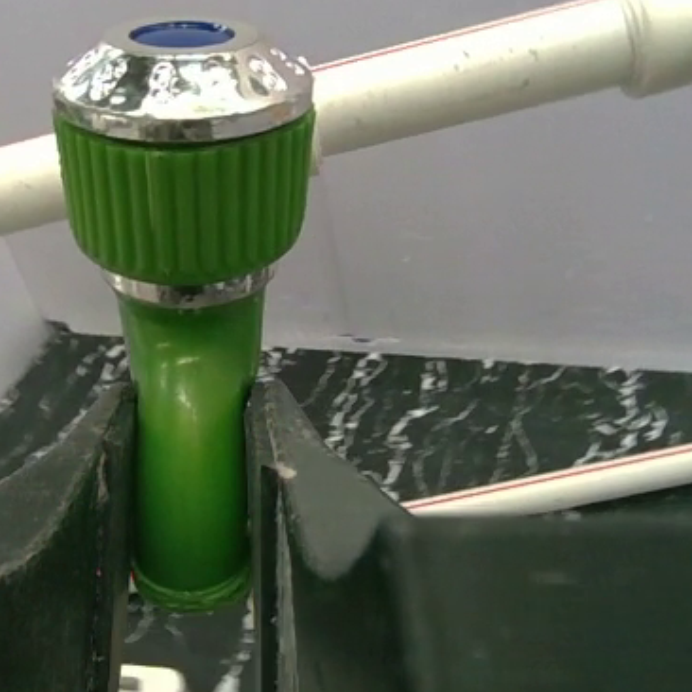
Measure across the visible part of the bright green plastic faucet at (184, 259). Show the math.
Real size ≈ 8.8 cm
Opposite edges: (184, 21), (184, 609)
Size in the image = 609 − 21 = 588 px
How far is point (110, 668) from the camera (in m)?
0.11
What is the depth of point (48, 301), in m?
0.97
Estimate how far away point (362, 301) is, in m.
0.76
